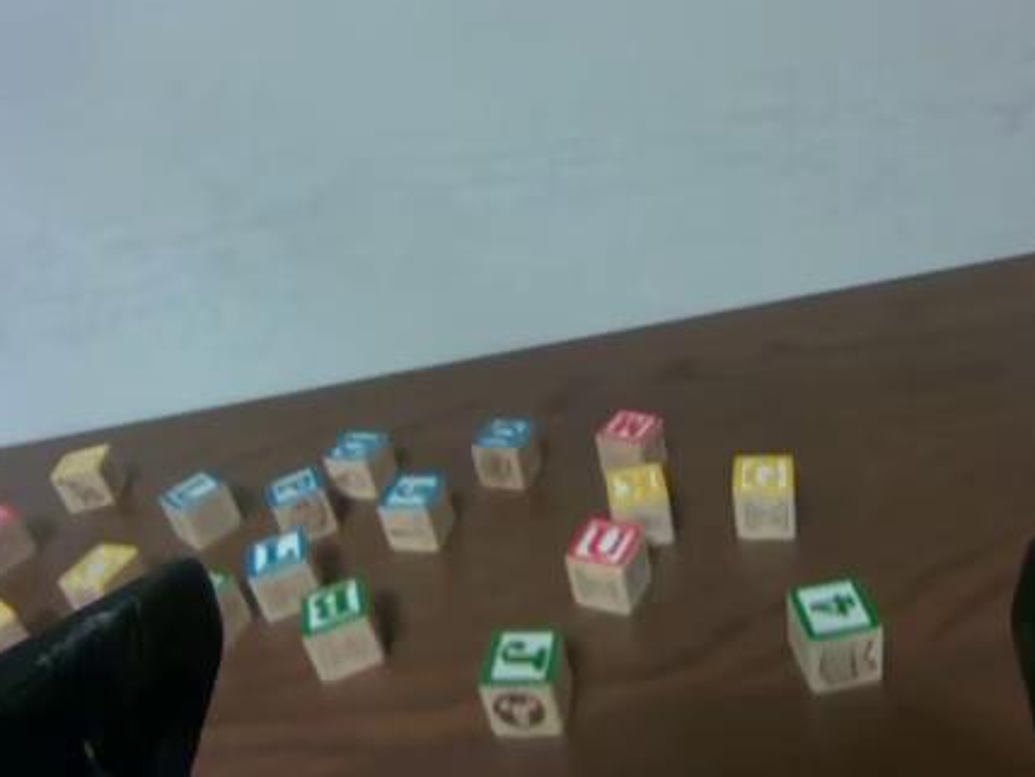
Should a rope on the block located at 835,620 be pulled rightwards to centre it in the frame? No
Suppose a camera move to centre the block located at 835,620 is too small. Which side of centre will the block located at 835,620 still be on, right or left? Right
